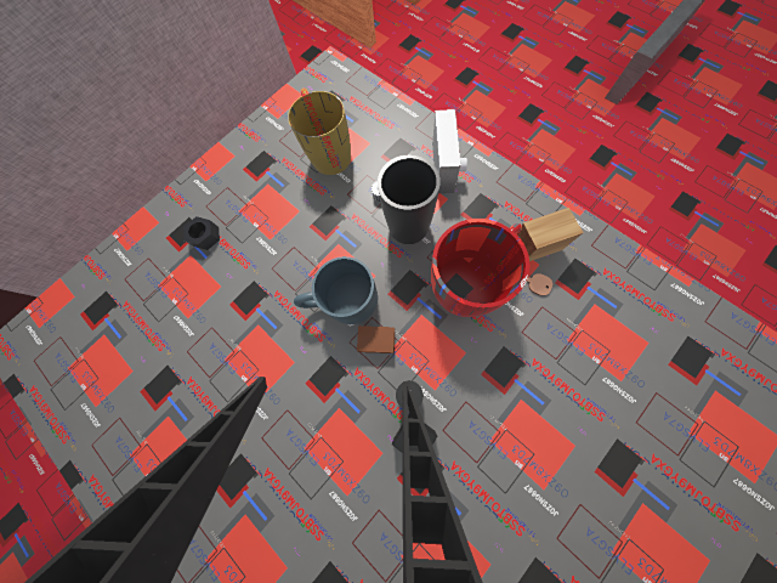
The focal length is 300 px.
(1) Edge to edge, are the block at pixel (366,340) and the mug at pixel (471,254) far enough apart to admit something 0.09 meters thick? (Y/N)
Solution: N
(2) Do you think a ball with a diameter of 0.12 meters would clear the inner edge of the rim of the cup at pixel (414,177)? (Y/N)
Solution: N
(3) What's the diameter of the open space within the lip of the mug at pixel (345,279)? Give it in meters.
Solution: 0.07 meters
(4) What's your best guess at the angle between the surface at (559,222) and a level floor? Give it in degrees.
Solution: 0 deg
